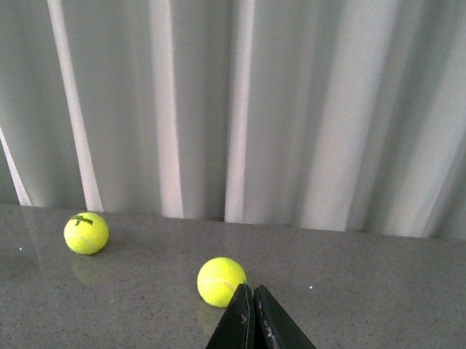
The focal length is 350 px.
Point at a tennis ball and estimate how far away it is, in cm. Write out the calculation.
Pixel: (86, 233)
Edges: (86, 212), (86, 254)
Size in pixels = 254 - 212 = 42 px
Actual size ~ 6.6 cm
Depth = focal length * actual size / size in pixels = 350 * 6.6 / 42 = 55.0 cm
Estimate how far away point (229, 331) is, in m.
0.078
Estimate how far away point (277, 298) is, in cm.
50.5
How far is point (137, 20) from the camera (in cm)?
53.4
